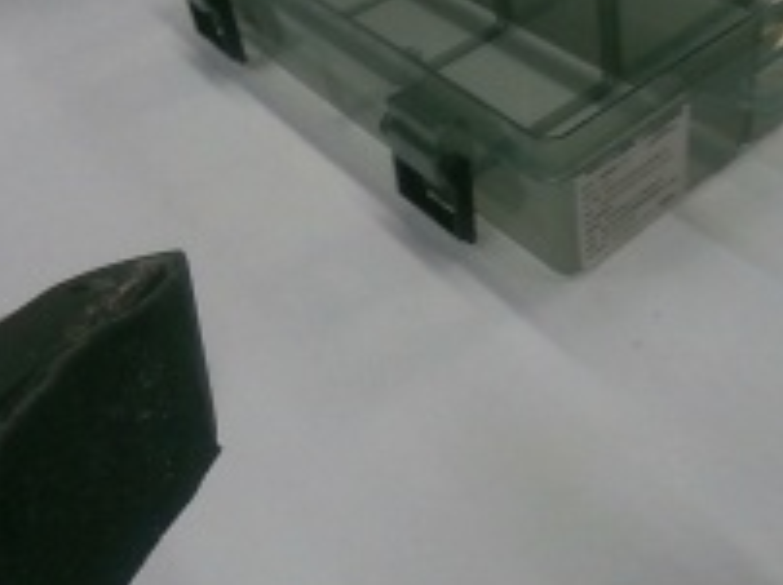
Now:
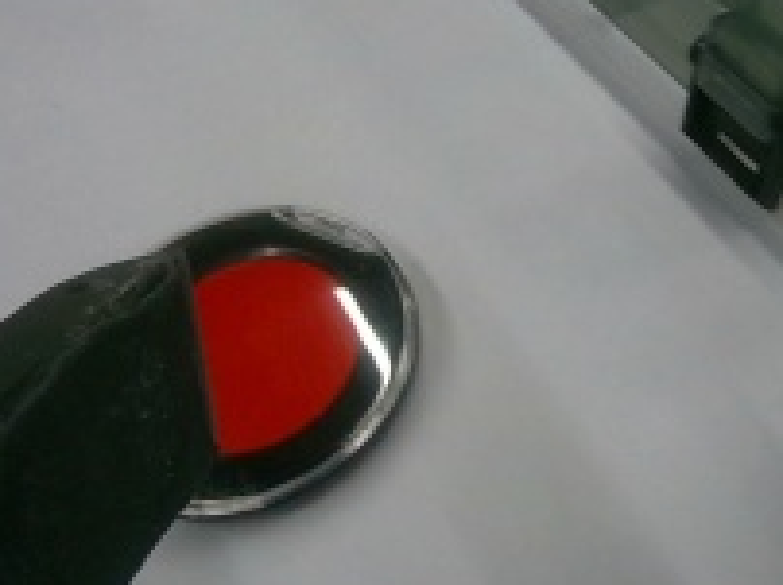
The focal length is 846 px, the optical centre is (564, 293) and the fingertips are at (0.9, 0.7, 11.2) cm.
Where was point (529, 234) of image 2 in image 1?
[276, 294]
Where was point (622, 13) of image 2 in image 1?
[360, 111]
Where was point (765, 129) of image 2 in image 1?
[437, 177]
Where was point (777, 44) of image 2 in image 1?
[431, 111]
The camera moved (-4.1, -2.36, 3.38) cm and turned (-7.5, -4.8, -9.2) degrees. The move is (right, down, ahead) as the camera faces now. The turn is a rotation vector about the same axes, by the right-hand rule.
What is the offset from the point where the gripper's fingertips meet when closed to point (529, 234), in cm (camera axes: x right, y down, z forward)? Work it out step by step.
In image 1: (276, 294)
Lens distortion: small
Corrected for the turn = (276, 294) rotated by (7.5, 4.8, 9.2) degrees = (362, 144)
Disparity in x = 362 − 529 = -167 px
Pixels from centre = 362 − 564 = -202 px
Depth = (focal length × move right − pixels from centre × move ahead) ÷ disparity = (846 × (-4.1) − (-202) × 3.38) ÷ (-167) = (-3468.6 − (-682.76)) ÷ (-167) = -2785.84 ÷ (-167) = 16.7 cm
Right of the camera = (x − centre x) × depth ÷ focal length = (529 − 564) × 16.7 ÷ 846 = -0.7 cm
Down from the camera = (y − centre y) × depth ÷ focal length = (234 − 293) × 16.7 ÷ 846 = -1.2 cm
Offset = (right, down, depth) − fingertips = (-0.7, -1.2, 16.7) − (0.9, 0.7, 11.2) = (-1.6, -1.9, 5.5) cm
Between the fingers? no
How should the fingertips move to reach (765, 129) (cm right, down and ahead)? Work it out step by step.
In image 1: (437, 177)
Lens distortion: small
Corrected for the turn = (437, 177) rotated by (7.5, 4.8, 9.2) degrees = (535, 50)
Disparity in x = 535 − 765 = -230 px
Pixels from centre = 535 − 564 = -29 px
Depth = (focal length × move right − pixels from centre × move ahead) ÷ disparity = (846 × (-4.1) − (-29) × 3.38) ÷ (-230) = (-3468.6 − (-98.02)) ÷ (-230) = -3370.58 ÷ (-230) = 14.7 cm
Right of the camera = (x − centre x) × depth ÷ focal length = (765 − 564) × 14.7 ÷ 846 = 3.5 cm
Down from the camera = (y − centre y) × depth ÷ focal length = (129 − 293) × 14.7 ÷ 846 = -2.8 cm
Offset = (right, down, depth) − fingertips = (3.5, -2.8, 14.7) − (0.9, 0.7, 11.2) = (2.6, -3.5, 3.5) cm
Between the fingers? no
